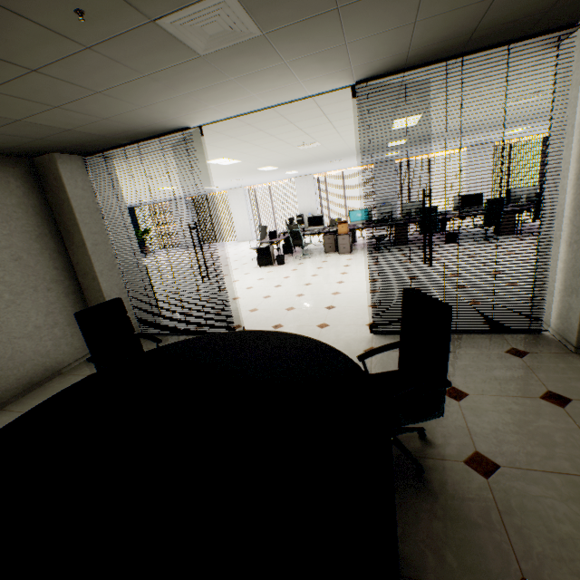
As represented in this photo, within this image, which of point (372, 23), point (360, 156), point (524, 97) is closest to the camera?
point (372, 23)

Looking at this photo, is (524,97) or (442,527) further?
(524,97)

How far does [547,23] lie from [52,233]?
20.1 ft

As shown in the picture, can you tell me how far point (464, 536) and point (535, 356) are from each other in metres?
2.21

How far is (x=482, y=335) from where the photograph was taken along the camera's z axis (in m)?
3.55

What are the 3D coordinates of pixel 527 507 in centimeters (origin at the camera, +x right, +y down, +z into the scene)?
(140, 128, 170)

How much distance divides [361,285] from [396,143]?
500 centimetres

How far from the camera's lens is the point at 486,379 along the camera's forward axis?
280 cm

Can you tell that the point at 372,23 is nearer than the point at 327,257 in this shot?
Yes

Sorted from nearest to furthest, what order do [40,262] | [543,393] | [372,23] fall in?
[372,23]
[543,393]
[40,262]

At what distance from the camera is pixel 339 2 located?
1.76 meters

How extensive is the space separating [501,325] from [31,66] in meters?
4.96

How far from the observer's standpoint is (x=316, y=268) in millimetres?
8086

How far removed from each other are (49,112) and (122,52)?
52.9 inches

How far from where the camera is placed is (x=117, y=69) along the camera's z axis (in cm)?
212

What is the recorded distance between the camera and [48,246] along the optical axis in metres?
4.20

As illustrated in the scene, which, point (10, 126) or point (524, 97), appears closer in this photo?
point (10, 126)

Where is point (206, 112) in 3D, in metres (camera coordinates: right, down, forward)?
(-0.96, -2.03, 3.32)

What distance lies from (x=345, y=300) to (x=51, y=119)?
15.2 ft

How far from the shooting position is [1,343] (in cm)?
363

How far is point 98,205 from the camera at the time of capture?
454 centimetres

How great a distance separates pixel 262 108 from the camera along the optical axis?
11.4 feet

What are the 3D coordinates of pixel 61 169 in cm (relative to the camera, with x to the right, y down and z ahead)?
(-319, -169, 404)
